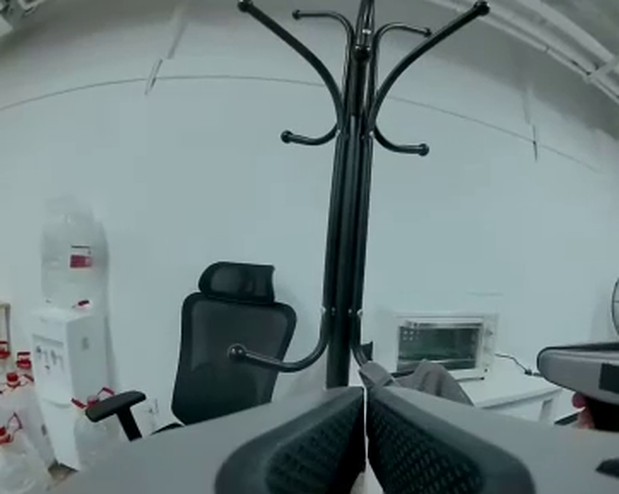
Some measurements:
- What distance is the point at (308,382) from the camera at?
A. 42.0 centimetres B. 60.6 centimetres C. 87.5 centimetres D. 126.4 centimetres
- D
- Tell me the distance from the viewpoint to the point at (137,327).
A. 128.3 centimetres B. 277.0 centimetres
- A
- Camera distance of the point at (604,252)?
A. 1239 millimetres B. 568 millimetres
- A
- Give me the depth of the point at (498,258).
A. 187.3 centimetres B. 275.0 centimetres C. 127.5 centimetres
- C
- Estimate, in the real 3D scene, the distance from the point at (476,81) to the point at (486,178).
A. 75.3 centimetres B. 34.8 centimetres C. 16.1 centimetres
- A
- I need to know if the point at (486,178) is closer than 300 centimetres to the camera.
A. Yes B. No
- A
